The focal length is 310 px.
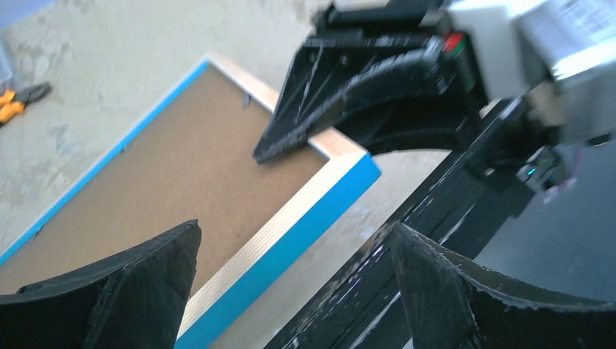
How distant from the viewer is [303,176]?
0.178 meters

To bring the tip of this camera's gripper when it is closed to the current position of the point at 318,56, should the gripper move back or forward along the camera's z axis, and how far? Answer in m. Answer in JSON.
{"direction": "forward", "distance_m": 0.037}

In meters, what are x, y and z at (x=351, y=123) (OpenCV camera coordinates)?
(0.023, -0.031, 0.182)

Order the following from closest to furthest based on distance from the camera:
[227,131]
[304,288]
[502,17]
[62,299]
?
[62,299], [502,17], [227,131], [304,288]

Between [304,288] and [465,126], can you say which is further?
[304,288]

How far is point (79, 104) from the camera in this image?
50.3cm

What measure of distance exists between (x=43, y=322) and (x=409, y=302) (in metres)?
0.109

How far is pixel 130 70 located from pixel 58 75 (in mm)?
115

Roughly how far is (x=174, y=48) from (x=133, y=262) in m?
0.561

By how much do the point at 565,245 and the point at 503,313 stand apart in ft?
1.777

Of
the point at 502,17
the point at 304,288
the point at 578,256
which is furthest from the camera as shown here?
the point at 578,256

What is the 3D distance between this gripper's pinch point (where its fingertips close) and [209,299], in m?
0.055

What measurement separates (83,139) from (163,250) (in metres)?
0.494

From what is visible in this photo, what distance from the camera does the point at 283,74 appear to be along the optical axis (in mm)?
546

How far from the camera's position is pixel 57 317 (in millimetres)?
62

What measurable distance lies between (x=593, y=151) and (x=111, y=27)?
879 millimetres

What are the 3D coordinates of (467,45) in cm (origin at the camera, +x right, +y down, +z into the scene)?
(6.8, -5.8, 13.7)

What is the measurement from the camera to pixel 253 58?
0.554m

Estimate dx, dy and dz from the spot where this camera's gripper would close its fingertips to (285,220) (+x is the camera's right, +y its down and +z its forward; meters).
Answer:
(-0.005, -0.003, 0.007)

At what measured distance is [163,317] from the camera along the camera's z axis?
0.108 metres

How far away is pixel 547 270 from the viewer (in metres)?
0.456

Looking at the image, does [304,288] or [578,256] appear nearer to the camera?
[304,288]

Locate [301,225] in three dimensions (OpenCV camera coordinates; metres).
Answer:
(-0.006, 0.023, 0.153)

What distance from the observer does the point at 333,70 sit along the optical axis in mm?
185

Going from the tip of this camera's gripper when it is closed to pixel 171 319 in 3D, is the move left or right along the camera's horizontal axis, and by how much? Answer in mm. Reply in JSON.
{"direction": "left", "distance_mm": 44}

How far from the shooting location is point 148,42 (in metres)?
0.552

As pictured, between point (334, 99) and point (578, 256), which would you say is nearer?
point (334, 99)
